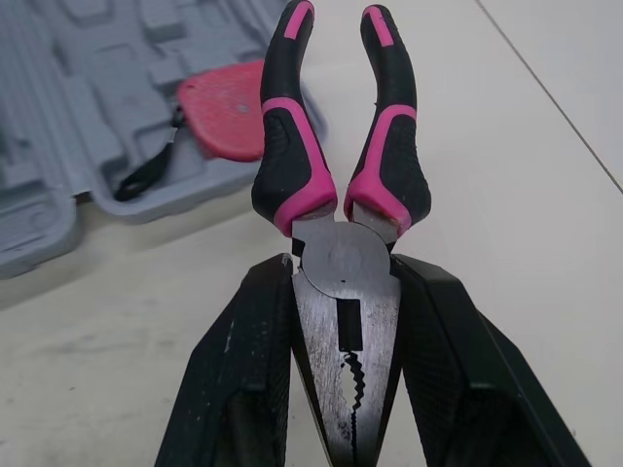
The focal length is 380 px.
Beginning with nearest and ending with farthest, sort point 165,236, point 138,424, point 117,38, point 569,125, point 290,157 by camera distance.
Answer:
point 290,157
point 138,424
point 165,236
point 117,38
point 569,125

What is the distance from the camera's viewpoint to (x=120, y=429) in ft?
0.513

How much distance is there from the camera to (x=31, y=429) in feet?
0.494

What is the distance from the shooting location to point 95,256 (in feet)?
0.570

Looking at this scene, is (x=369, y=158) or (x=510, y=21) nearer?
(x=369, y=158)

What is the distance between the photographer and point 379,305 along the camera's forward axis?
80 millimetres

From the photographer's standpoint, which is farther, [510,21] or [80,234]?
[510,21]

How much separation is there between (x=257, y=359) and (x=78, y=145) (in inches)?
6.25

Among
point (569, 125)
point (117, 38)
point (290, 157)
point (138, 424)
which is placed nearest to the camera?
point (290, 157)

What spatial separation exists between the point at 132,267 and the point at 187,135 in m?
0.072

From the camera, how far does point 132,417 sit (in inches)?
6.24

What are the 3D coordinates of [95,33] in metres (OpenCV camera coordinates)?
(-0.118, -0.112, 0.206)

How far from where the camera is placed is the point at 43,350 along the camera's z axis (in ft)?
0.521

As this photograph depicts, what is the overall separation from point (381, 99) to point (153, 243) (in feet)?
0.421

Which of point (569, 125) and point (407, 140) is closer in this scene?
point (407, 140)

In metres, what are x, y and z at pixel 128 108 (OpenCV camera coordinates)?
(-0.093, -0.066, 0.193)

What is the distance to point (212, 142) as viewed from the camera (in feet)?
0.587

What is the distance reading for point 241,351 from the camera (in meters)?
0.061

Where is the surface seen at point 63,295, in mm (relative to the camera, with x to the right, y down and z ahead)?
(-109, 25, 167)

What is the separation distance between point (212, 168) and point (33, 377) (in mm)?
114

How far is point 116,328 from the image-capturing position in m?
0.167

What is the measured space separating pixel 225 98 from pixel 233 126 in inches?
0.66

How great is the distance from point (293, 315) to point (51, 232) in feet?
0.419
